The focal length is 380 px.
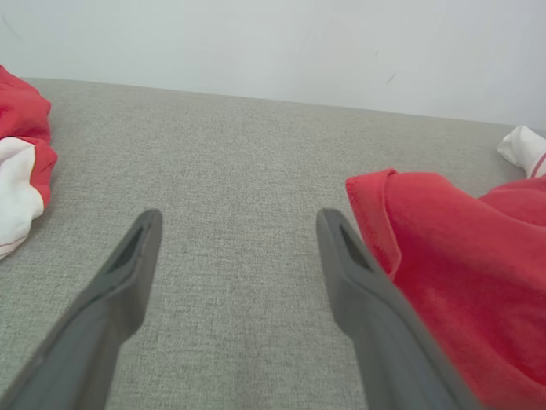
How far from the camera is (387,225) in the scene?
6.52 inches

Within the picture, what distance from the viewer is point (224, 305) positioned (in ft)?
0.64

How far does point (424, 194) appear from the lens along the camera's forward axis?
17.0cm

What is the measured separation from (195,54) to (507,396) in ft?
1.85

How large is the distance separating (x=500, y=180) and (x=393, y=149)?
0.304 feet

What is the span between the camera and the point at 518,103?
67.7 cm

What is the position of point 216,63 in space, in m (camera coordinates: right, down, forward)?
(-0.090, -0.223, 0.589)

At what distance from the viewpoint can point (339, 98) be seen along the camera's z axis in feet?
2.10

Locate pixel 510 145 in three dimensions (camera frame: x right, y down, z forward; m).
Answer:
(0.224, -0.056, 0.377)

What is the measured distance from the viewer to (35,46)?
53.7 centimetres

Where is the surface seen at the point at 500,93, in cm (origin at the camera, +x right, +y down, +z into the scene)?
(37.9, -18.7, 66.3)

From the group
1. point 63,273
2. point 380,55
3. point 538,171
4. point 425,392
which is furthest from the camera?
point 380,55

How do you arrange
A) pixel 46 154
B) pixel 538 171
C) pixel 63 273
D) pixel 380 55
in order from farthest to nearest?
pixel 380 55 → pixel 538 171 → pixel 46 154 → pixel 63 273

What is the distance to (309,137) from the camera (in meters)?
0.36

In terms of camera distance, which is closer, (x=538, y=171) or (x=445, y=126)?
(x=538, y=171)

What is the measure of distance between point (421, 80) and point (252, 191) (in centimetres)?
48.6

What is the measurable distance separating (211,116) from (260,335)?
252 millimetres

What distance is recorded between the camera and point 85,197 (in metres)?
0.24

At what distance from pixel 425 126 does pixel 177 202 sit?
0.31 m

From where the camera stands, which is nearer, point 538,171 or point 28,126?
point 28,126

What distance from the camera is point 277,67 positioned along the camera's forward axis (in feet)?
1.98

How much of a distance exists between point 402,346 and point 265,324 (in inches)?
5.16

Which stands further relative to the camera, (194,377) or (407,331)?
(194,377)
